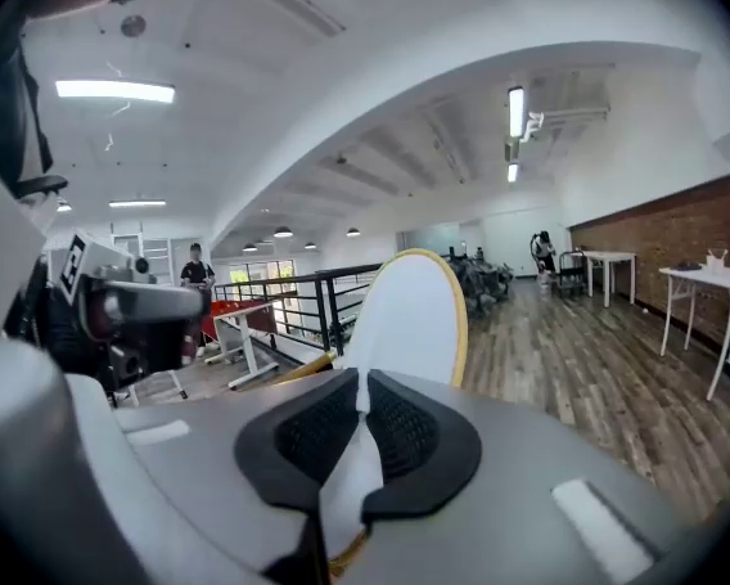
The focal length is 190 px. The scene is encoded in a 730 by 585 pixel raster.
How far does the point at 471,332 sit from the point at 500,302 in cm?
159.7

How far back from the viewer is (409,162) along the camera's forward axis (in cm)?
426.0

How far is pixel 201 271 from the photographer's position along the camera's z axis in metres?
2.45

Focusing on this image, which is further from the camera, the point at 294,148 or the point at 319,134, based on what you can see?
the point at 294,148

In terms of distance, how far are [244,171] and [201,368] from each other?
9.850 ft

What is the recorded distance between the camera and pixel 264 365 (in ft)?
7.00

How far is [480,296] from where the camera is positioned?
270.6 cm

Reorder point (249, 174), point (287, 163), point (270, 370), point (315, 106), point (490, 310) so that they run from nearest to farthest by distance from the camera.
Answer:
1. point (315, 106)
2. point (287, 163)
3. point (270, 370)
4. point (249, 174)
5. point (490, 310)

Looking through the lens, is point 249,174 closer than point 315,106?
No

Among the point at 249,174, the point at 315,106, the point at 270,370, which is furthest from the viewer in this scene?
the point at 249,174

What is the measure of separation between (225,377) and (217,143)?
12.912 feet

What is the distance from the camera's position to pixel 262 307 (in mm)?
1833

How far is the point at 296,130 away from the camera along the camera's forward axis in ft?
5.17

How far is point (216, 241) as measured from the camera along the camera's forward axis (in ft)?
13.04

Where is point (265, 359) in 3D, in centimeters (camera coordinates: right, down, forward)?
(-128.6, 88.7, 232.1)

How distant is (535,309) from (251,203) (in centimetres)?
476.8

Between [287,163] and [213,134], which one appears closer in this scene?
[287,163]

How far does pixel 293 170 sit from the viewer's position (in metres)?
1.76

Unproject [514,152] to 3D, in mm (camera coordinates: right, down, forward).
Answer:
(2818, -2540, 2503)

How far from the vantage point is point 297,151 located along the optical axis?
158.9 cm

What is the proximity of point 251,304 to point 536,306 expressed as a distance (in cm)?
422.0

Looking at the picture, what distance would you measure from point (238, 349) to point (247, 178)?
8.458 feet

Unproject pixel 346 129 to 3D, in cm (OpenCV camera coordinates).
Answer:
(-15.3, -130.1, 123.5)
